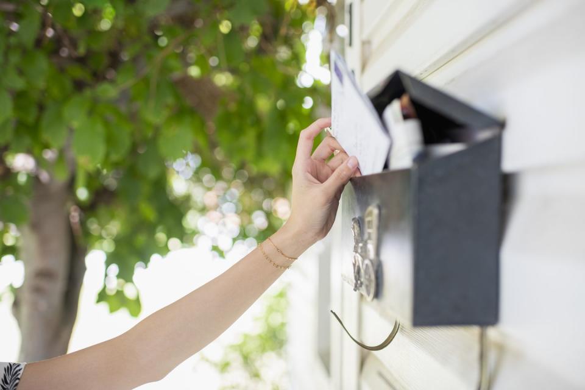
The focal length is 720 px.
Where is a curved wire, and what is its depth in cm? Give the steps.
Location: (369, 347)
Edge pixels: (331, 313), (393, 339)
Size in the image = √((393 − 331)² + (339 − 313)²) = 67 px
True size ≈ 8.0 cm
Depth = focal length × true size / size in the image = 720 × 8.0 / 67 = 86.0 cm
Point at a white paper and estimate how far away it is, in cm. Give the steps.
Location: (356, 120)
Edge pixels: (331, 52), (377, 172)
Size in the image = √((377 − 331)² + (172 − 52)²) = 129 px
True size ≈ 13.6 cm
Depth = focal length × true size / size in the image = 720 × 13.6 / 129 = 75.9 cm
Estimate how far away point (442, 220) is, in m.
0.652
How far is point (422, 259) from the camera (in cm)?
65.2
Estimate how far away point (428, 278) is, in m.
0.654
